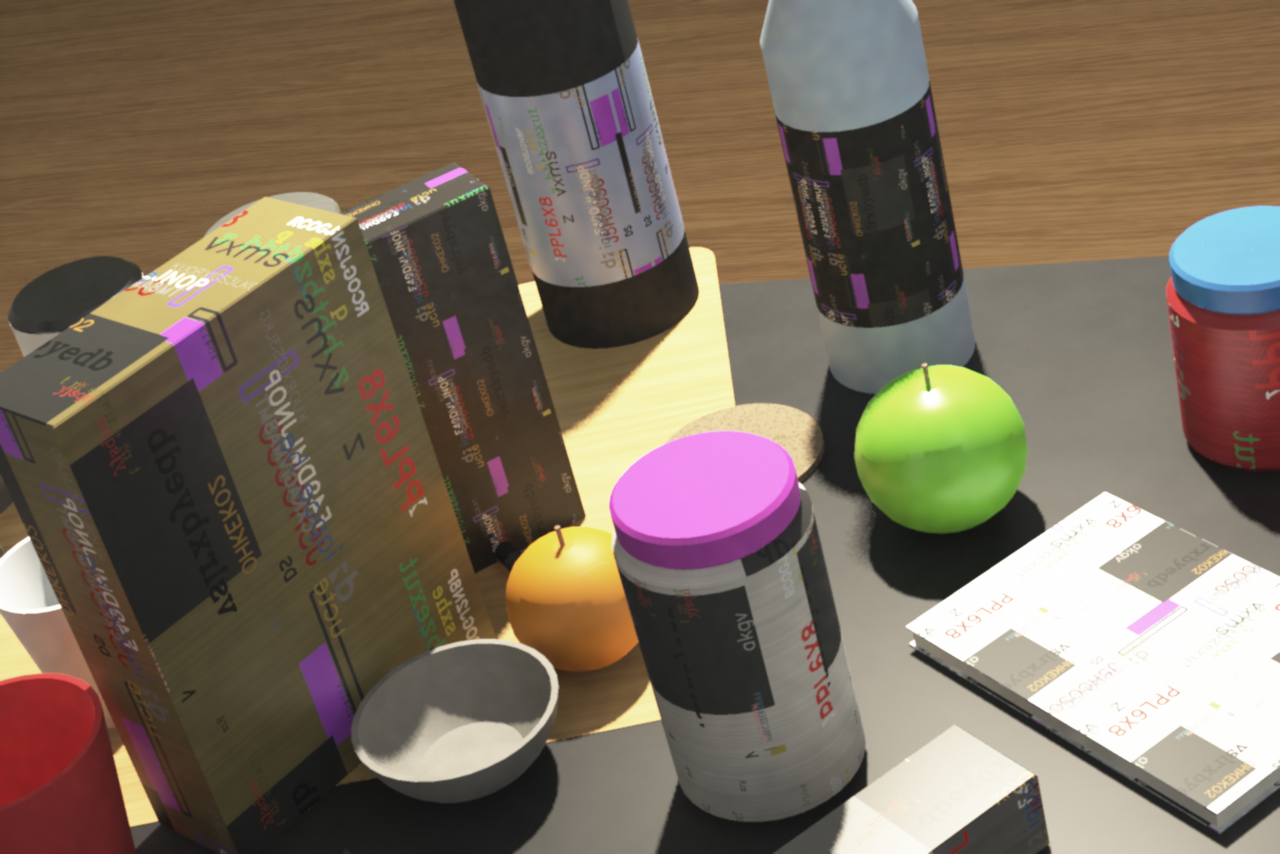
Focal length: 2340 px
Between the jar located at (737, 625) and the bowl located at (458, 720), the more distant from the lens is the bowl.
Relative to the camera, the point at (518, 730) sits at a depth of one hundred two centimetres.
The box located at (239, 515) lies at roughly ninety-five centimetres from the camera.
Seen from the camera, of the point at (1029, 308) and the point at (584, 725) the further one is the point at (1029, 308).
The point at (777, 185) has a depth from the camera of two hundred ninety-six centimetres.
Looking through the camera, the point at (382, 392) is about one hundred centimetres away.
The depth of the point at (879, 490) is one hundred five centimetres.
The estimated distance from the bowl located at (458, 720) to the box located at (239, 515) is fifteen centimetres.
